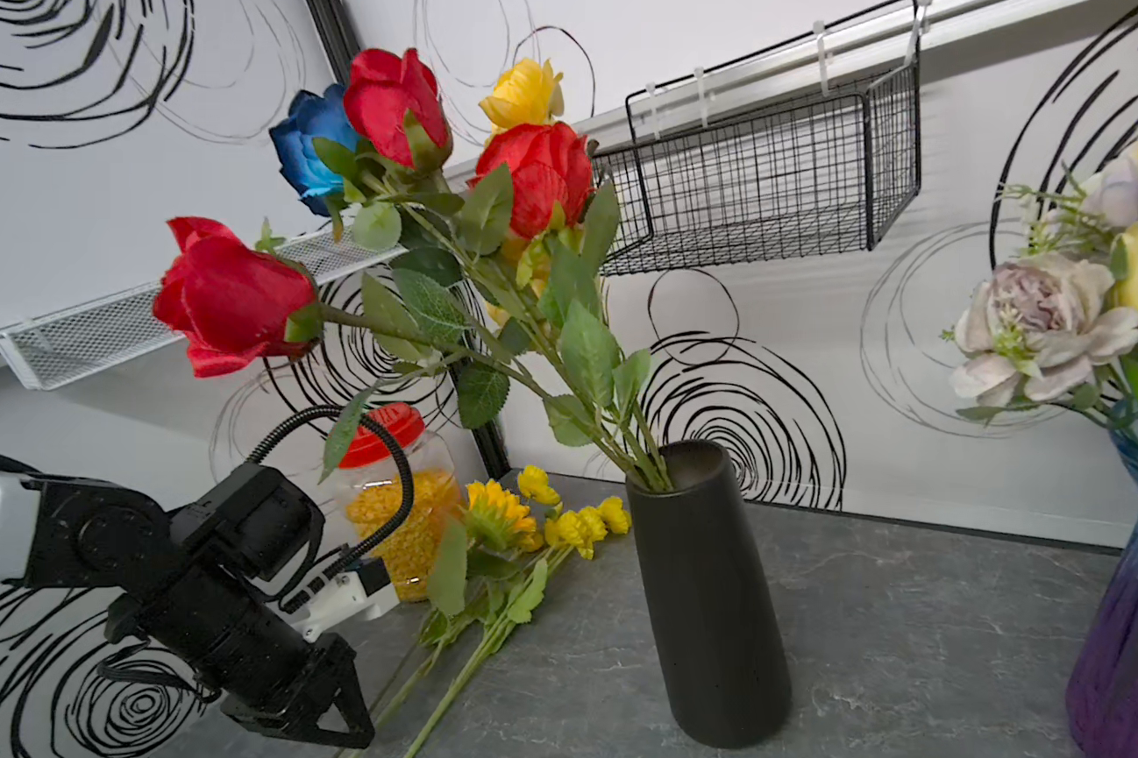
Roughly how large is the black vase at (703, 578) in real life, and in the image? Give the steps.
Actual span ≈ 21.6 cm
Edges: (672, 444), (742, 746)
Apparent span = √((742 - 672)² + (746 - 444)²) = 310 px
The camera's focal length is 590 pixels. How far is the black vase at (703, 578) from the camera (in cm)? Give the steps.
Depth = focal length × actual span / apparent span = 590 × 21.6 / 310 = 41.1 cm
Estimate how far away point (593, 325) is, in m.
0.350
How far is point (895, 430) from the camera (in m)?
0.622
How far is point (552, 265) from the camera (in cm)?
34.0
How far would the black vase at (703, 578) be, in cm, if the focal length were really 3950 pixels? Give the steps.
Depth = focal length × actual span / apparent span = 3950 × 21.6 / 310 = 275.2 cm
